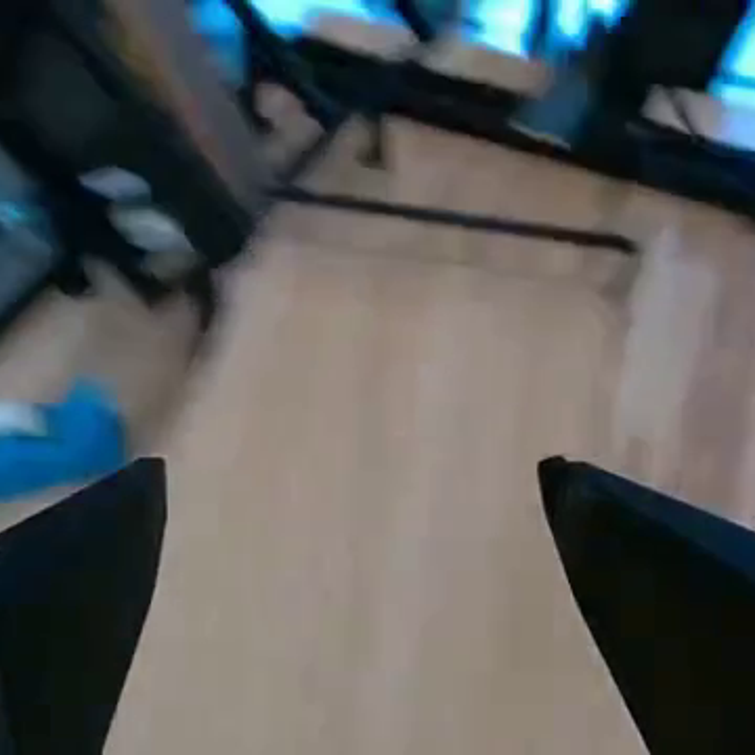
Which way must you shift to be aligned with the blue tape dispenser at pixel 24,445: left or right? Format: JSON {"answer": "left"}
